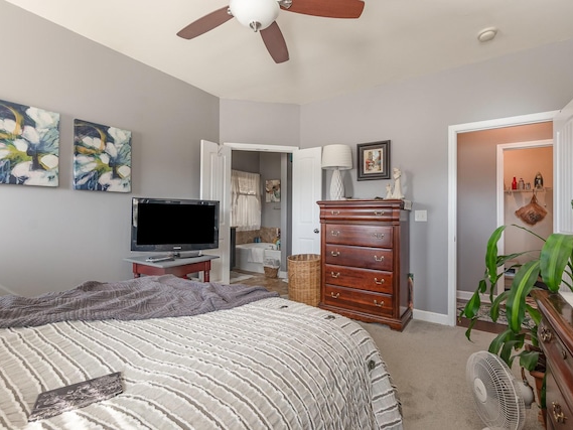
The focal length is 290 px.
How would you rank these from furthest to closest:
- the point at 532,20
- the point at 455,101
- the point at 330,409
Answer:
the point at 455,101, the point at 532,20, the point at 330,409

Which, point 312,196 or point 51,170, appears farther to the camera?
point 312,196

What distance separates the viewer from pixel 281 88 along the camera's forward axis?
11.7 ft

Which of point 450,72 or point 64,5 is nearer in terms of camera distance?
point 64,5

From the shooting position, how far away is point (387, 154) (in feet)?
11.0

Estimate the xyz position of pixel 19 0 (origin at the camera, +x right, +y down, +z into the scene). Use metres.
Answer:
(-1.98, -1.60, 2.20)

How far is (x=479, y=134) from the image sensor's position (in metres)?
3.82

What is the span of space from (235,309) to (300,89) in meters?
3.04

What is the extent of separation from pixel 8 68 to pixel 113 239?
1.55 meters

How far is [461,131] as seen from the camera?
2.93m

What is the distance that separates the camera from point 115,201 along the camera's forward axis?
9.52 ft

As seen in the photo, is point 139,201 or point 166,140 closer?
point 139,201

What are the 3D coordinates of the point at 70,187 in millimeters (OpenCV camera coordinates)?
(-1893, -240, 2588)

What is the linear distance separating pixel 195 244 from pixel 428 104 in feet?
9.75

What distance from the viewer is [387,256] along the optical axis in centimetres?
276

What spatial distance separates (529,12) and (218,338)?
10.2 feet

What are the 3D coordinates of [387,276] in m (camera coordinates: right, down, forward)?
(0.99, 0.60, 2.76)

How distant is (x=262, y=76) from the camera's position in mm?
3271

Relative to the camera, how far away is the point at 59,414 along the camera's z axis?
65 cm

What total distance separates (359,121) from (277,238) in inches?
126

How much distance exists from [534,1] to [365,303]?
2798 millimetres

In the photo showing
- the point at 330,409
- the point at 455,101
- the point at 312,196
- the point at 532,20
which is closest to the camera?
the point at 330,409

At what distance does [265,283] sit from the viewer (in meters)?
4.69
